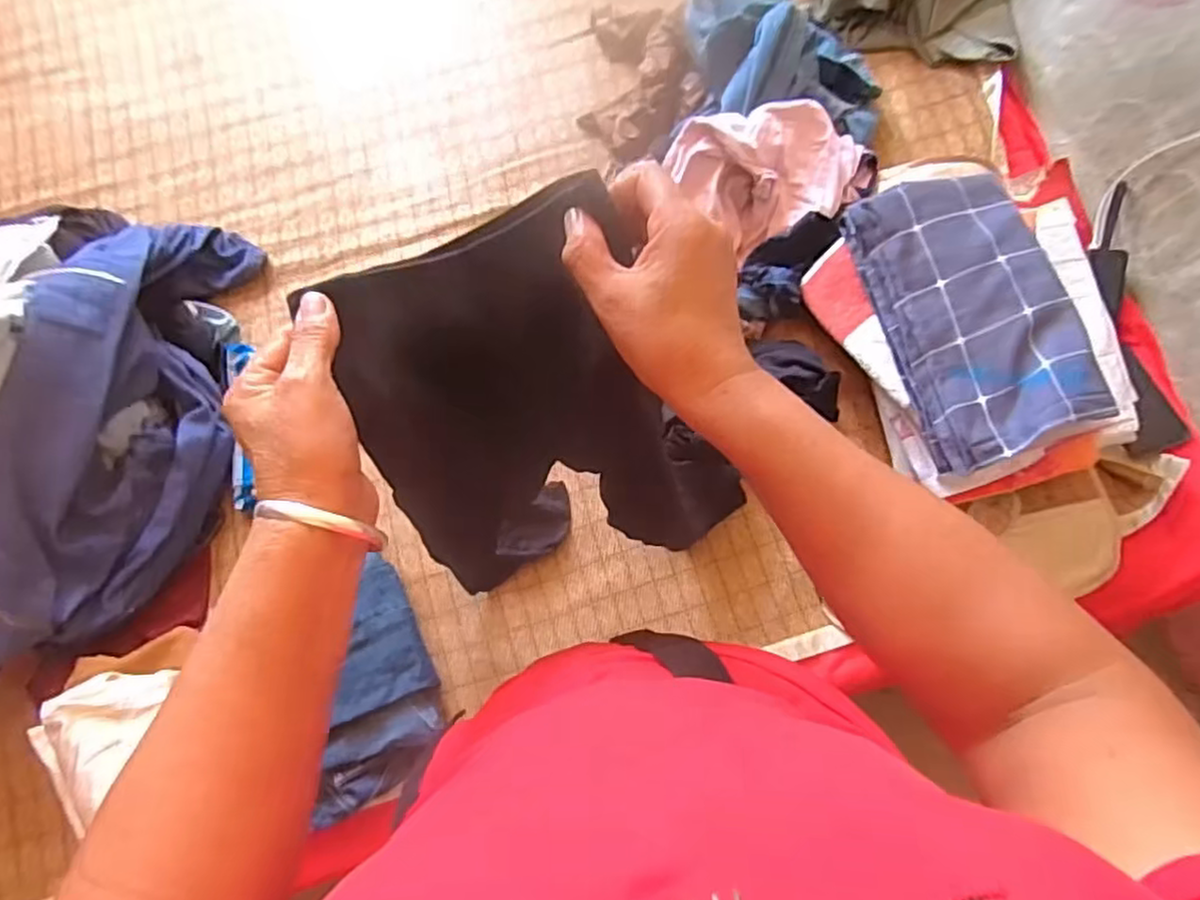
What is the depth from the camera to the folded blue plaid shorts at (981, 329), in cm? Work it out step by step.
Opposite edges: (910, 180), (1034, 455)
Actual size parallel to the image plane ≈ 36.4 cm
Size in the image = √((1034 - 910)² + (455 - 180)²) = 302 px
Focal length ≈ 700 px
Depth = focal length × actual size / size in the image = 700 × 36.4 / 302 = 84.4 cm
